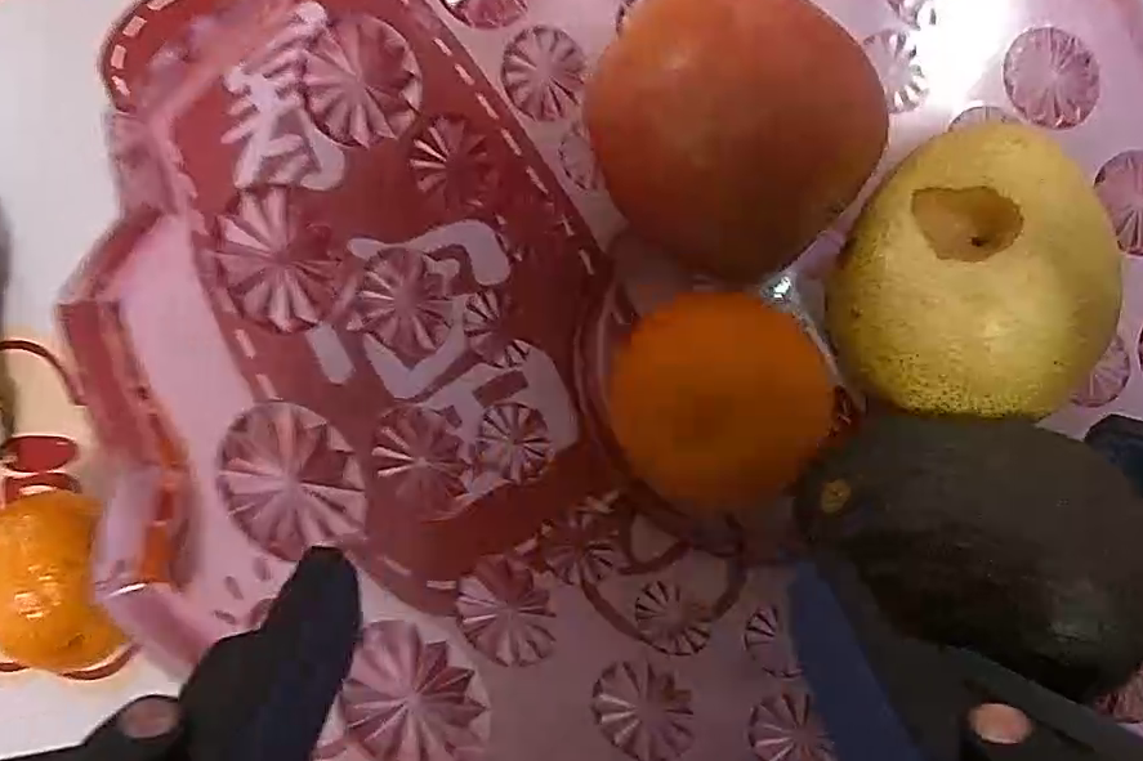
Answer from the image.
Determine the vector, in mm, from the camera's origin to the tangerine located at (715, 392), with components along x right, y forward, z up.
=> (27, 141, -5)
